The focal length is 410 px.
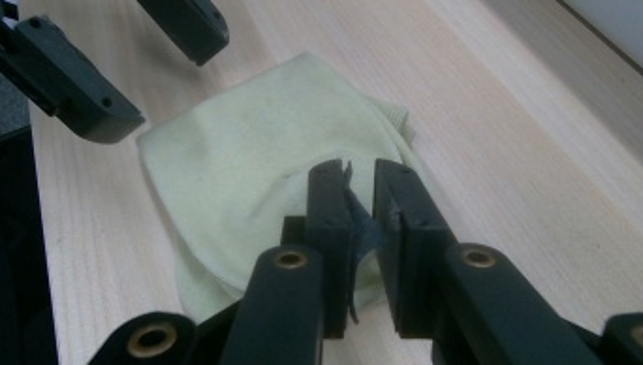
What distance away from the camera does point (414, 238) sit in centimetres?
7.0

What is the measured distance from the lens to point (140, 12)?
20.6 centimetres

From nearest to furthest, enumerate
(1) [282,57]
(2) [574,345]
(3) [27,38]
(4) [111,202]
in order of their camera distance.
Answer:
(2) [574,345], (3) [27,38], (4) [111,202], (1) [282,57]

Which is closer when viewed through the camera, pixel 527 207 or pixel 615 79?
pixel 527 207

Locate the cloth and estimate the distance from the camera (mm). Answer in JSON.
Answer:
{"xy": [245, 174], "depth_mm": 140}

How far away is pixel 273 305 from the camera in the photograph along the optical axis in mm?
57

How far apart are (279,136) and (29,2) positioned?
0.176 m

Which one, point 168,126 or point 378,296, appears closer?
point 378,296

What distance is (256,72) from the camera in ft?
0.601

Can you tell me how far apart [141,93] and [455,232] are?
145 mm

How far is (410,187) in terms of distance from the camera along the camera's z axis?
8.3cm

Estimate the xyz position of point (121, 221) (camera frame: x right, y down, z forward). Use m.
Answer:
(-0.075, 0.014, 0.153)

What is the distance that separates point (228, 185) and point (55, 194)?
0.245 feet

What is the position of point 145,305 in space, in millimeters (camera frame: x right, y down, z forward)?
(-59, 41, 139)

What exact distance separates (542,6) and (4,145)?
0.369 m

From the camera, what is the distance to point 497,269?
0.064 m

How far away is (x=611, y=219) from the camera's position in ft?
0.472

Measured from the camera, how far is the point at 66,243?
150 millimetres
